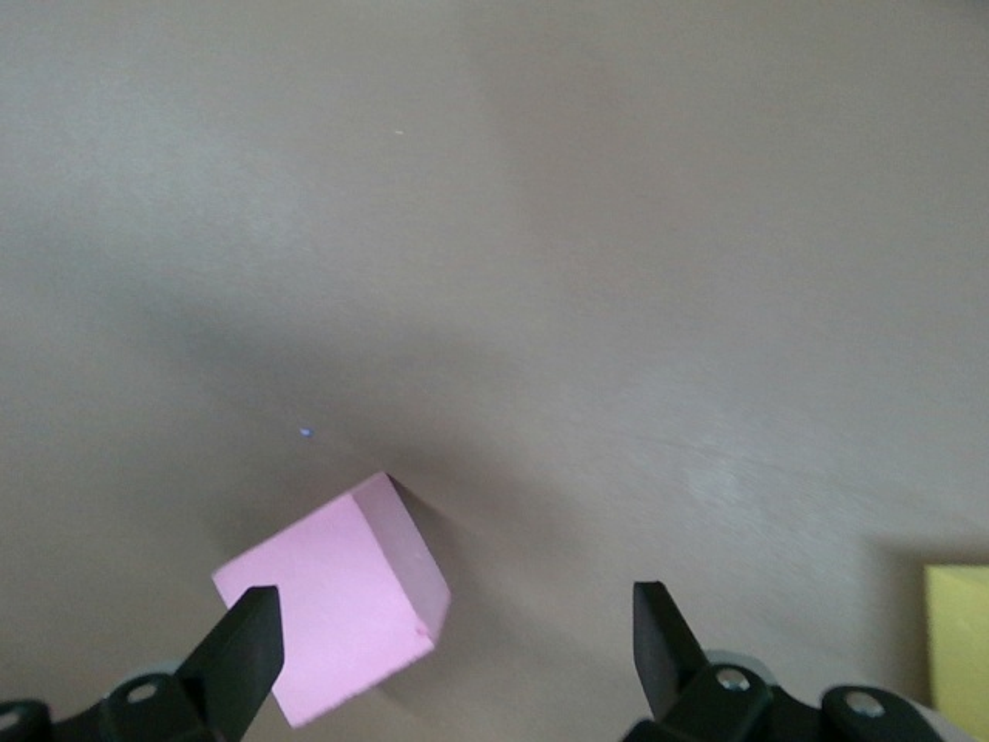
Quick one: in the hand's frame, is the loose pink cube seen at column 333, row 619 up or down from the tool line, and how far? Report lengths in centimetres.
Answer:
Go 3.4 centimetres down.
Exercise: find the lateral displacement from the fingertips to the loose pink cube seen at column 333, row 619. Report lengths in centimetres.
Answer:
About 4.8 centimetres left, I think.
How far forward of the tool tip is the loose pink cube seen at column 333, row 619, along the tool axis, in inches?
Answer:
1.9 inches.
